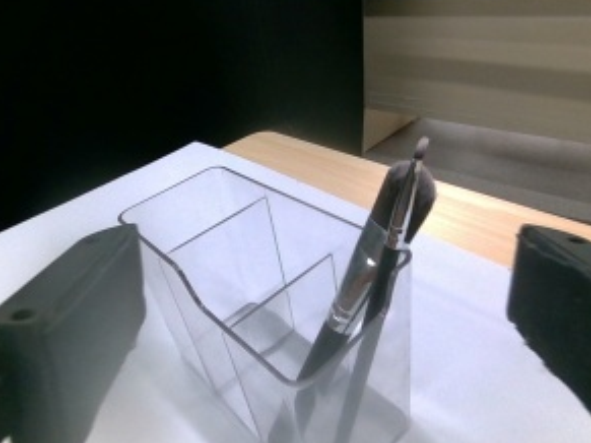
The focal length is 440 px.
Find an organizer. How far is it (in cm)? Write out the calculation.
Location: (248, 252)
Edges: (183, 181), (405, 427)
Apparent span = √((405 − 183)² + (427 − 181)²) = 331 px
Actual span ≈ 15.7 cm
Depth = focal length × actual span / apparent span = 440 × 15.7 / 331 = 20.9 cm
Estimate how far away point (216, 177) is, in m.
0.235
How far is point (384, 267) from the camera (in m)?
0.151
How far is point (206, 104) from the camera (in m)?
0.884
